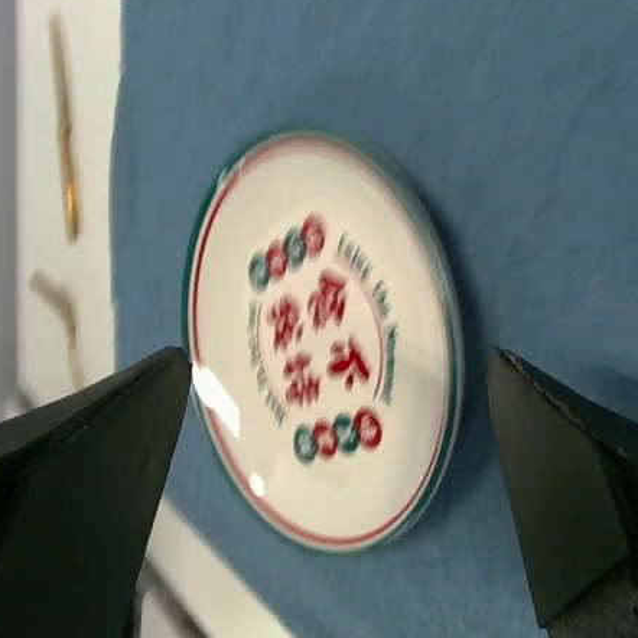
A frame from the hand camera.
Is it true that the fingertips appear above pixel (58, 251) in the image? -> No.
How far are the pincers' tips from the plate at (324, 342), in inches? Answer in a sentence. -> Right now, the plate at (324, 342) is 5.0 inches from the gripper tips.
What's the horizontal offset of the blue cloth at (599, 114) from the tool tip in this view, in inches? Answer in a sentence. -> Centering the tool tip on the blue cloth at (599, 114) calls for a sideways translation of 3.1 inches right.
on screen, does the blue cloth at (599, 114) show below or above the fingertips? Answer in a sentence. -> The blue cloth at (599, 114) appears above the fingertips in the 2D image.
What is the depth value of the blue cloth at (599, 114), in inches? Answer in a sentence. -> The blue cloth at (599, 114) is at a depth of 6.9 inches.
